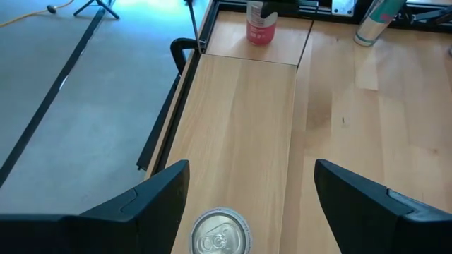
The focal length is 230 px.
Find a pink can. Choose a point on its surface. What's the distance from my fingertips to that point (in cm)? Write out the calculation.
Where the fingertips would meet: pixel (249, 169), depth: about 11.0 cm
Pink can: pixel (261, 27), depth: about 49.2 cm
Ahead = object depth - fingertip depth = 49.2 - 11.0 = 38.2 cm
Right of the fingertips: about 6.2 cm
Down from the fingertips: about -24.0 cm
Straight-line distance = sqrt(ahead^2 + right^2 + down^2) = sqrt(38.2^2 + 6.2^2 + (-24.0)^2) = 45.5 cm
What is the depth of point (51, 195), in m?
1.268
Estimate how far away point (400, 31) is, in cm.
53.6
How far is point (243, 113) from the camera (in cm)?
41.3
